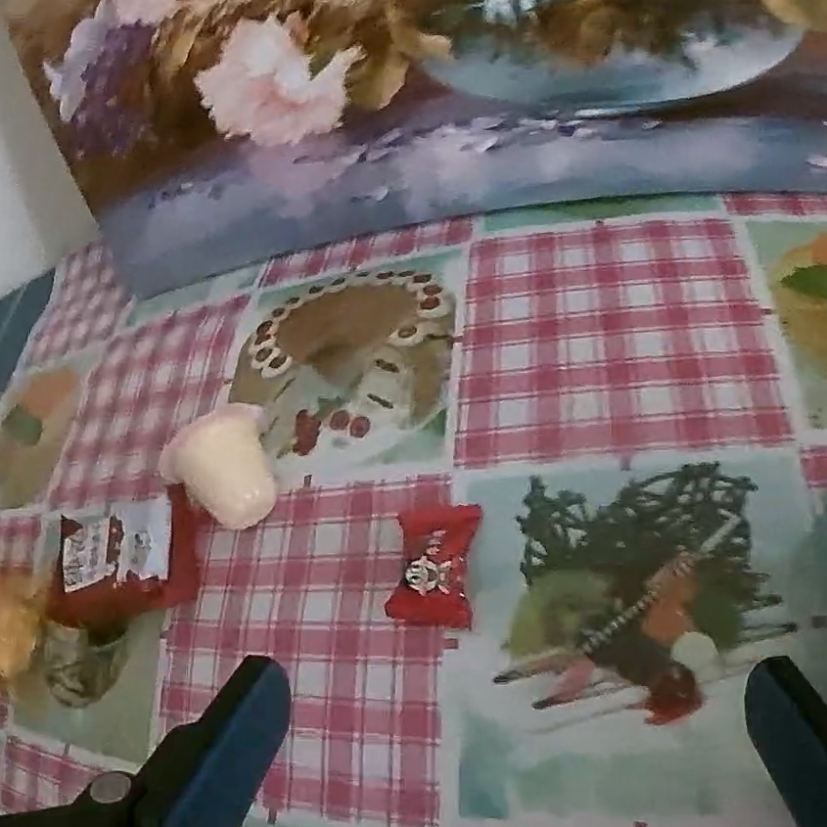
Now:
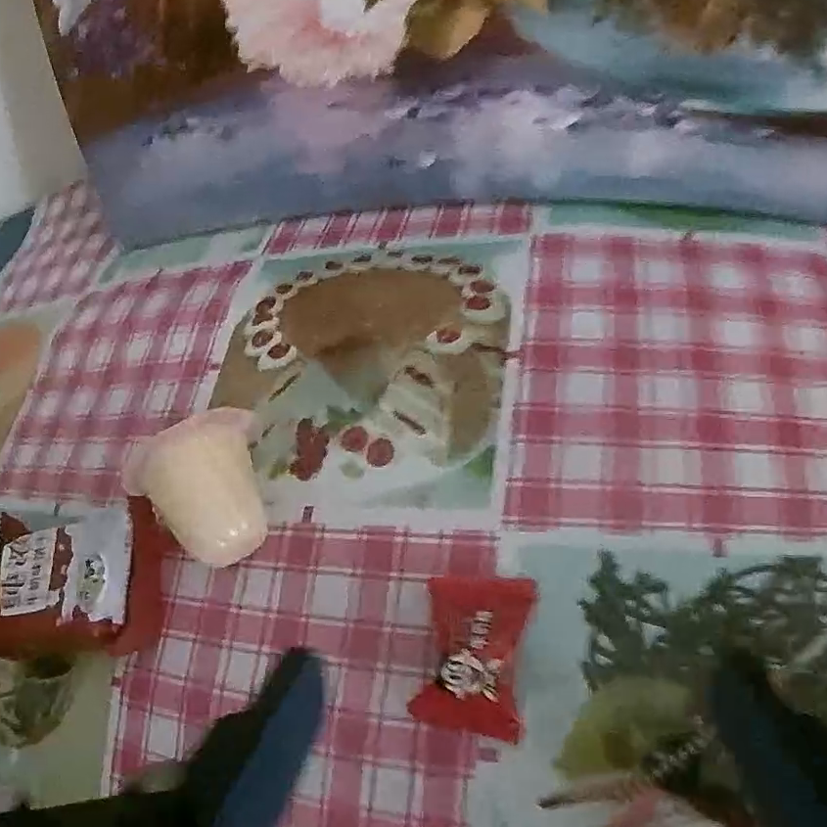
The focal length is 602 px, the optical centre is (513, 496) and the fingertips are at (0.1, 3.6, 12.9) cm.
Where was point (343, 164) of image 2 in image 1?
[314, 206]
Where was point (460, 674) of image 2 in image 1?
[419, 575]
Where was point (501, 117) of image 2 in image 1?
[434, 150]
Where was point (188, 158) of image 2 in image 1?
[186, 215]
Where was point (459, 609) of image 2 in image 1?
[422, 533]
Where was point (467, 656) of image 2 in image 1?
[424, 560]
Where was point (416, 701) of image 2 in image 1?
[393, 605]
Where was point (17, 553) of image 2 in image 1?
[76, 542]
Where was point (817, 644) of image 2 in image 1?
[719, 533]
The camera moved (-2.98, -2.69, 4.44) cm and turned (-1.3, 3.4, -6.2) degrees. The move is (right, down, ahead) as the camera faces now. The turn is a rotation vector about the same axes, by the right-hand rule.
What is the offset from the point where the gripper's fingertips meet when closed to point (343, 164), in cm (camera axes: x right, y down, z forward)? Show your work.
Match in image 1: (314, 206)
Lens distortion: significant, but it mostly cancels in the depth
Corrected for the turn = (314, 206) rotated by (1.3, -3.4, 6.2) degrees = (306, 160)
Disparity in x = 306 - 343 = -37 px
Pixels from centre = 306 - 513 = -207 px
Depth = (focal length * move right - pixels from centre * move ahead) / disparity = (602 * (-2.98) - (-207) * 4.44) / (-37) = (-1793.96 - (-919.08)) / (-37) = -874.88 / (-37) = 23.6 cm
Right of the camera ~ -7.7 cm
Down from the camera ~ -15.1 cm
Offset = (right, down, depth) - fingertips = (-7.7, -15.1, 23.6) - (0.1, 3.6, 12.9) = (-7.8, -18.7, 10.7) cm
Between the fingers? no
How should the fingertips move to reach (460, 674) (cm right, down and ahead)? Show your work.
Match in image 1: (419, 575)
Lens distortion: small
Corrected for the turn = (419, 575) rotated by (1.3, -3.4, 6.2) degrees = (375, 549)
Disparity in y = 549 - 674 = -125 px
Pixels from centre = 549 - 496 = 53 px
Depth = (focal length * move down - pixels from centre * move ahead) / disparity = (602 * (-2.69) - 53 * 4.44) / (-125) = (-1619.38 - 235.32) / (-125) = -1854.7 / (-125) = 14.8 cm
Right of the camera ~ -1.3 cm
Down from the camera ~ 4.6 cm
Offset = (right, down, depth) - fingertips = (-1.3, 4.6, 14.8) - (0.1, 3.6, 12.9) = (-1.4, 1.0, 1.9) cm
Between the fingers? no
